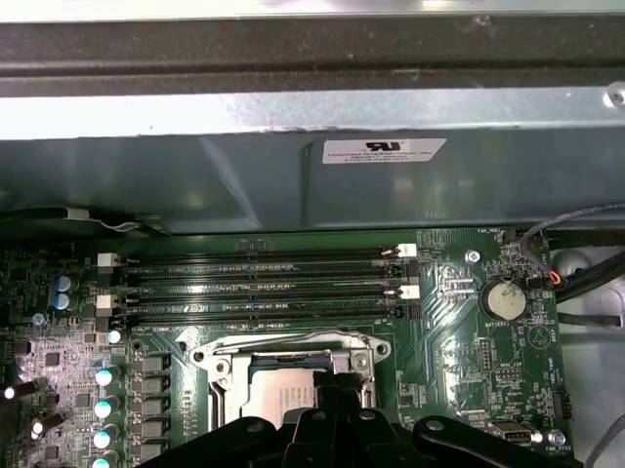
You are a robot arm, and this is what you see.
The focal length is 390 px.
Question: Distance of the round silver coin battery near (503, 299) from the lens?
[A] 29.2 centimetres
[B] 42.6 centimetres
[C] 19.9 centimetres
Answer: C

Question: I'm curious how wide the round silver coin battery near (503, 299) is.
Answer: 2.3 centimetres

